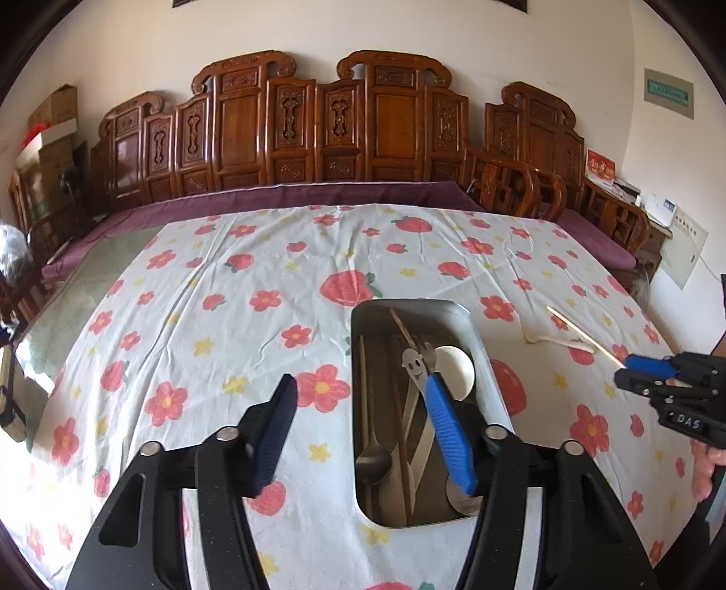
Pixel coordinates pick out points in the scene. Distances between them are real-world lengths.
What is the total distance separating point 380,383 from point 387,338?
0.06 metres

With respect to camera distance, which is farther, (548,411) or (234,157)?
(234,157)

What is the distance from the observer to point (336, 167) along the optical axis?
43.78 inches

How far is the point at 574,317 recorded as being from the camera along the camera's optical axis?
1.153 feet

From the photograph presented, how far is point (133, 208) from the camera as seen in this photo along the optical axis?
1.03 metres

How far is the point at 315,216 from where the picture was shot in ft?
1.83

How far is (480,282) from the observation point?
0.40 m

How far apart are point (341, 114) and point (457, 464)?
1.29 m

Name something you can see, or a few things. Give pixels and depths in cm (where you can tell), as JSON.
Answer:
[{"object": "dark spoon", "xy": [373, 461]}, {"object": "white spoon", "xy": [456, 368], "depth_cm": 25.3}, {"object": "smiley-handled metal spoon", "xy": [413, 361], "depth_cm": 25.1}, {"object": "chopstick", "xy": [583, 335], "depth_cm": 32.1}, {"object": "fork", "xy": [561, 341], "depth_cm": 30.9}, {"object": "steel tray", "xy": [462, 333], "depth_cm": 27.9}]

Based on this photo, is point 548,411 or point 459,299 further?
point 459,299

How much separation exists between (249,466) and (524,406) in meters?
0.28

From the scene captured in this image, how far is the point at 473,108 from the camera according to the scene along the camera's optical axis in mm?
1016

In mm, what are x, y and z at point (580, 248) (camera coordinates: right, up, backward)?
(567, 157, -553)

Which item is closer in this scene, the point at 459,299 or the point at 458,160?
the point at 459,299

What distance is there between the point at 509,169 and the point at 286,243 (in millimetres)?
786

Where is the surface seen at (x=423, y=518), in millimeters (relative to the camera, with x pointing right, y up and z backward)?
(47, -164, -169)

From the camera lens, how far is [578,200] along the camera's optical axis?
45.88 inches

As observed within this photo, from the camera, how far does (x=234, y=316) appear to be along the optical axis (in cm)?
33.1
